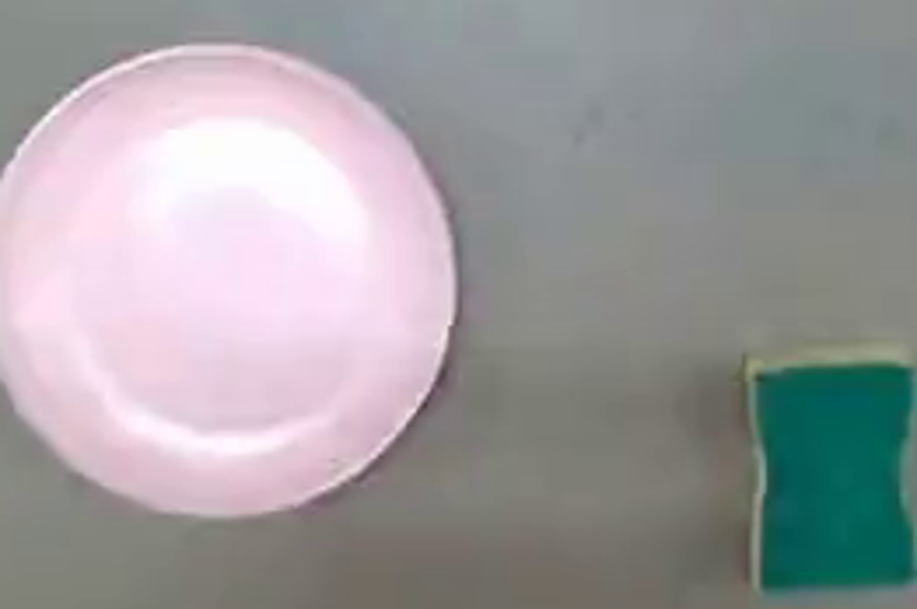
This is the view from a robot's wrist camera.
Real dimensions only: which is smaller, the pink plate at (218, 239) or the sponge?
The sponge
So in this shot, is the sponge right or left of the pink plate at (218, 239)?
Right
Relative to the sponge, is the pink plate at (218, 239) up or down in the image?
Up
